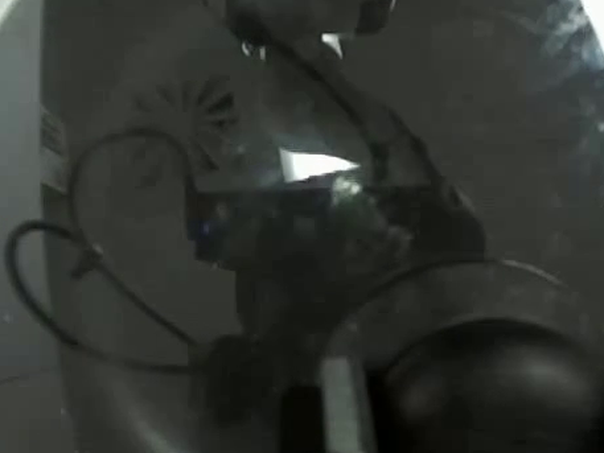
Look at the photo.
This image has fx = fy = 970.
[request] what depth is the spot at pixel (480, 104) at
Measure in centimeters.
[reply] 20.7 cm
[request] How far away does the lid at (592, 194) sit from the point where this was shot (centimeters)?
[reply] 21.0 cm
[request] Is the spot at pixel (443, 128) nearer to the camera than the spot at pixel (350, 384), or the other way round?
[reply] The spot at pixel (350, 384)
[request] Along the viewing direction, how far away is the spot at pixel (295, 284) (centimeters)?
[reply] 20.6 cm
